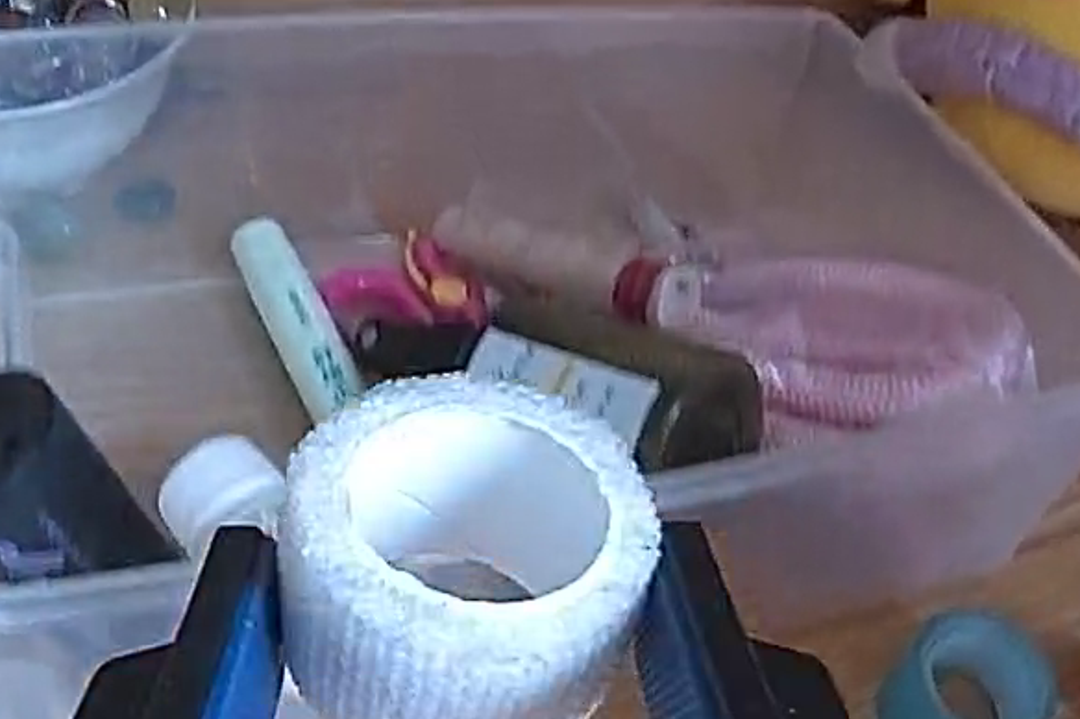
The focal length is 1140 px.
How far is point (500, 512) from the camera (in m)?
0.12
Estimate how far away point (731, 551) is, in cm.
20.2
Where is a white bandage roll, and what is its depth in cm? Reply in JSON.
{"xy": [468, 533], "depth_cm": 12.6}
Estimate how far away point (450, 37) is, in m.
0.29
